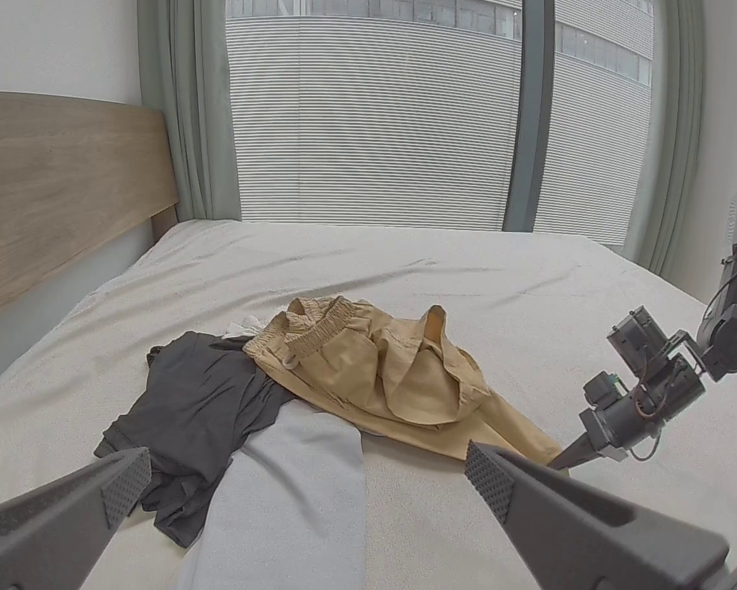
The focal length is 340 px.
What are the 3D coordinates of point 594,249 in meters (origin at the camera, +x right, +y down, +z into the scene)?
(1.020, -0.190, 1.407)

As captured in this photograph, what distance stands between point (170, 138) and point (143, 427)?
1.239 meters

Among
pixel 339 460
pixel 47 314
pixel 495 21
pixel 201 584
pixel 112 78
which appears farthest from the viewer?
pixel 495 21

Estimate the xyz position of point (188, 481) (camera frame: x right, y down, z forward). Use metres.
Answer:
(-0.175, 0.194, 0.285)

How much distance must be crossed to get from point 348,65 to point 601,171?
4.650 feet

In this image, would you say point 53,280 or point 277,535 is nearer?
point 277,535

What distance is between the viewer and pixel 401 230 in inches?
54.09

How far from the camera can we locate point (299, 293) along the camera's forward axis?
0.752m

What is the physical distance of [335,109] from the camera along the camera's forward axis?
1364 millimetres

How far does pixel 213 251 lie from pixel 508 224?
144.5 cm

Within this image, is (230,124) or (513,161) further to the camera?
(513,161)

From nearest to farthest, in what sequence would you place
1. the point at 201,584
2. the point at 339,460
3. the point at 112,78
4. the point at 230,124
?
1. the point at 201,584
2. the point at 339,460
3. the point at 112,78
4. the point at 230,124

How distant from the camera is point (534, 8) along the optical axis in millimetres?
1235

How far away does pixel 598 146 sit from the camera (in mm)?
1562

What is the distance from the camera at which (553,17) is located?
120.0cm

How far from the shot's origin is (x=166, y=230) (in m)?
1.233

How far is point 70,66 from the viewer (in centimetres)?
56.2

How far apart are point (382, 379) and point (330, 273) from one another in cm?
49.1

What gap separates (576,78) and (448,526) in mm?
1934

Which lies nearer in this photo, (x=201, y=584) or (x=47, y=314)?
(x=201, y=584)

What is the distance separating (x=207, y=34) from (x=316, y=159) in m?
0.697

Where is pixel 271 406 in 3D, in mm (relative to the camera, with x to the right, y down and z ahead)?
(-120, 143, 409)

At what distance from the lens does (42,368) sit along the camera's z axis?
393 millimetres
